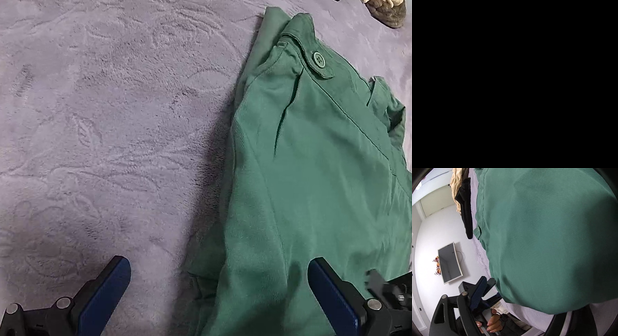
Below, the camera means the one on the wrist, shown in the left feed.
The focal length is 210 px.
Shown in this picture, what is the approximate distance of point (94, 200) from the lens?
100 millimetres

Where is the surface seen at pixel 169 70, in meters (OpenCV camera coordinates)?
(-0.022, -0.060, 0.120)

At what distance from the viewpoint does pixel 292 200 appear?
0.134m

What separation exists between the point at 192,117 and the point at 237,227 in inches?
2.68

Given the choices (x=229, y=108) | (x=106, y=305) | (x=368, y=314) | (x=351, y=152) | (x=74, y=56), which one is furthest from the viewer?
(x=351, y=152)

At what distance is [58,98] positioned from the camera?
0.304 ft

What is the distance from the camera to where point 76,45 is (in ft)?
0.313

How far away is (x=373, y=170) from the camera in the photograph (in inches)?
7.25

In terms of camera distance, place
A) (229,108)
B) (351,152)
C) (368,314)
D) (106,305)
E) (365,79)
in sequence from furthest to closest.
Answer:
(365,79) → (351,152) → (229,108) → (106,305) → (368,314)

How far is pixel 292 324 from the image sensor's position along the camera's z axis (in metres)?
0.101

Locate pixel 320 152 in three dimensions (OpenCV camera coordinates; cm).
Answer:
(8.9, -1.5, 15.1)

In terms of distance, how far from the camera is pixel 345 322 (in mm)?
54

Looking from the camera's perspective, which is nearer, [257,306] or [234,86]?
[257,306]

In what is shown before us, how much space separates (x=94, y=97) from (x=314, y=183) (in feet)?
0.519

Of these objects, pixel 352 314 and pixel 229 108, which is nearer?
pixel 352 314

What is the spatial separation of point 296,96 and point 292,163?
0.049 meters

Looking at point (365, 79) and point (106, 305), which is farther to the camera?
point (365, 79)

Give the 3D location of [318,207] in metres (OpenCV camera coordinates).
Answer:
(0.087, 0.029, 0.147)

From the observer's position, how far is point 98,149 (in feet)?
0.336

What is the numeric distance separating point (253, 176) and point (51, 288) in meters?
0.130

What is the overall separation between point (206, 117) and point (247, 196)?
0.056 metres

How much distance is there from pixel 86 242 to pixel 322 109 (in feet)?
0.615

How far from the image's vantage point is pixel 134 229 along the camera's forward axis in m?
0.108
